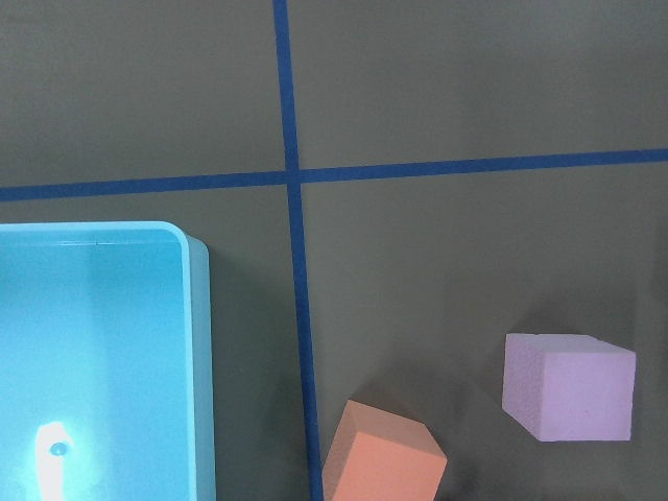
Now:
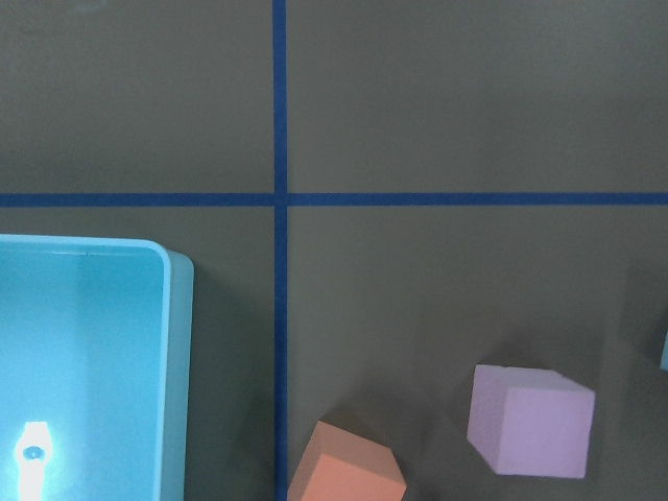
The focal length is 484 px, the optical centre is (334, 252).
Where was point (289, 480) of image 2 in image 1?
[322, 462]
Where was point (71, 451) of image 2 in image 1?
[97, 446]
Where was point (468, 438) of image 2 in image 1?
[503, 408]
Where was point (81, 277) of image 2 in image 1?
[94, 267]
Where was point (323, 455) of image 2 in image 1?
[358, 434]
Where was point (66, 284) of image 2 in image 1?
[78, 276]
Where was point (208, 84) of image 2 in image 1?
[210, 57]
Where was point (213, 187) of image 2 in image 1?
[223, 166]
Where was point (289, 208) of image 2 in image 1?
[303, 185]
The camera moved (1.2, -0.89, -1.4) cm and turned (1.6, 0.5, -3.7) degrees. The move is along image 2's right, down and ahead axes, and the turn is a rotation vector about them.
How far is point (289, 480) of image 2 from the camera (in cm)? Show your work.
Same point in image 1: (322, 462)
Lens distortion: small
With the camera's turn undone = (322, 462) rotated by (-1.6, -0.5, 3.7) degrees = (303, 477)
Shift in x = 303 − 289 = 14 px
Pixels from centre = 303 − 334 = -31 px
Depth = (focal length × move right − pixels from centre × move ahead) ÷ shift = (484 × 1.2 − (-31) × (-1.4)) ÷ 14 = (580.8 − 43.4) ÷ 14 = 537.4 ÷ 14 = 38.4 cm
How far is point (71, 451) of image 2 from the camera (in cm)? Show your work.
Same point in image 1: (97, 446)
Lens distortion: small
With the camera's turn undone = (97, 446) rotated by (-1.6, -0.5, 3.7) degrees = (76, 447)
Shift in x = 76 − 71 = 5 px, too small to triangulate
Estimated depth ≈ 36.7 cm
